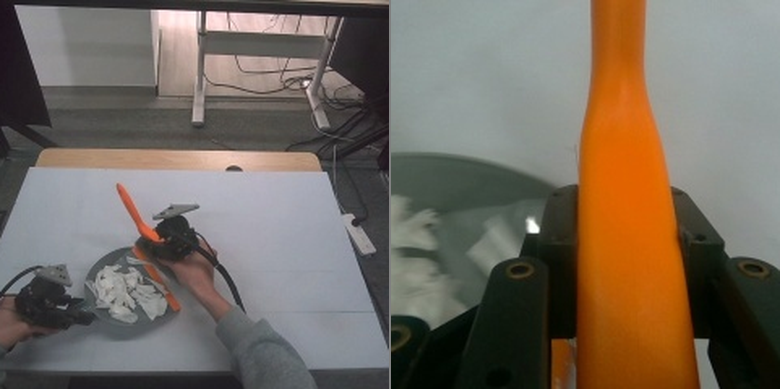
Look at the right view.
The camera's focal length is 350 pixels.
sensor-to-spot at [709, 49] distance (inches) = 8.0
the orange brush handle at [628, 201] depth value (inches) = 3.3
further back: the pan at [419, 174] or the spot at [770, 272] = pan at [419, 174]
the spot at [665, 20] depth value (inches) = 8.7
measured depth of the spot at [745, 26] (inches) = 8.2
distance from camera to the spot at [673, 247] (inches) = 3.1
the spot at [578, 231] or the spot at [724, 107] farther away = spot at [724, 107]
